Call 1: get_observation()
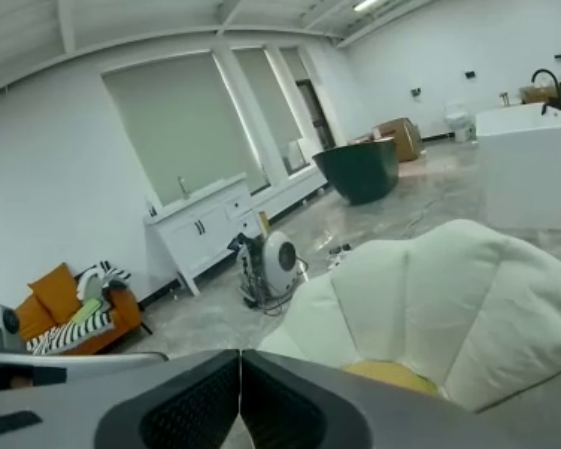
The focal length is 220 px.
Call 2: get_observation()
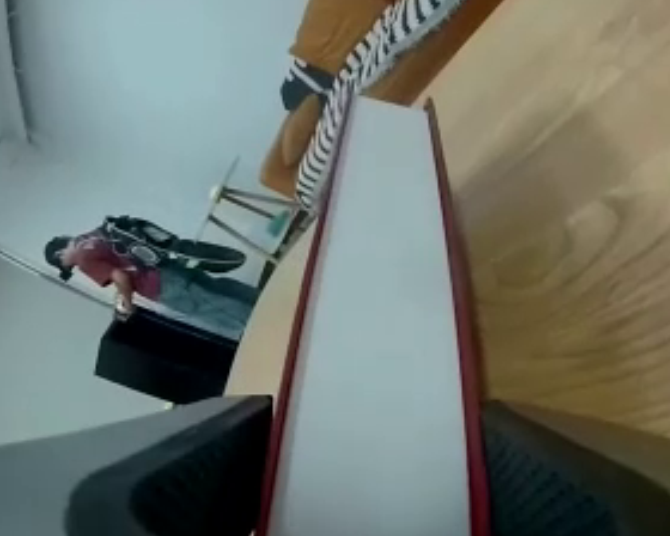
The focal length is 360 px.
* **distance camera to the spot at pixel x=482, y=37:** 1 foot
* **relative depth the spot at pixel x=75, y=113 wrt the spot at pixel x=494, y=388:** 8 feet
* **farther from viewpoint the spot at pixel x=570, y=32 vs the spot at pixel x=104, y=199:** The spot at pixel x=104, y=199
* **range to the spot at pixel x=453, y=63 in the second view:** 1 foot
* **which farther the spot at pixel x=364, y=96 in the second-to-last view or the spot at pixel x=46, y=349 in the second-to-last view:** The spot at pixel x=364, y=96 in the second-to-last view
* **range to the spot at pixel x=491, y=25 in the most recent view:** 1 foot
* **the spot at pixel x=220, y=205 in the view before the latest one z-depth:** 7 feet
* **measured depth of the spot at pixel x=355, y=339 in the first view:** 2 feet
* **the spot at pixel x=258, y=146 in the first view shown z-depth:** 10 feet
